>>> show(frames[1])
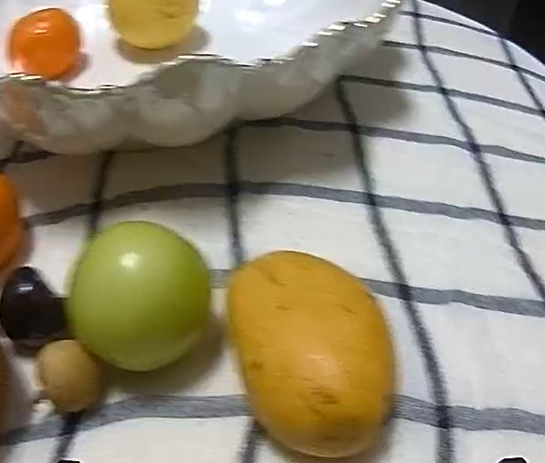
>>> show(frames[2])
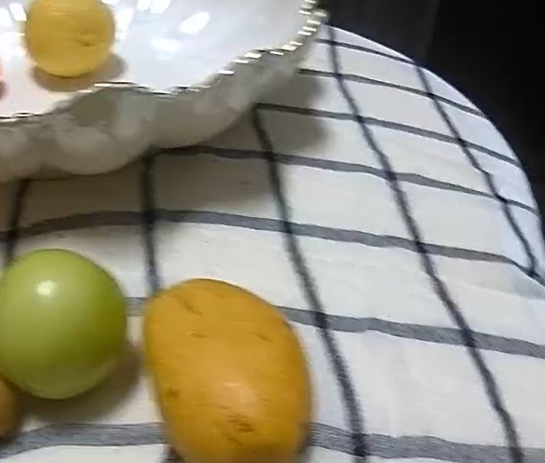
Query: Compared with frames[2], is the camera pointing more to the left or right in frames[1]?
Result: Left
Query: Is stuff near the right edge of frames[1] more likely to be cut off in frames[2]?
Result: No
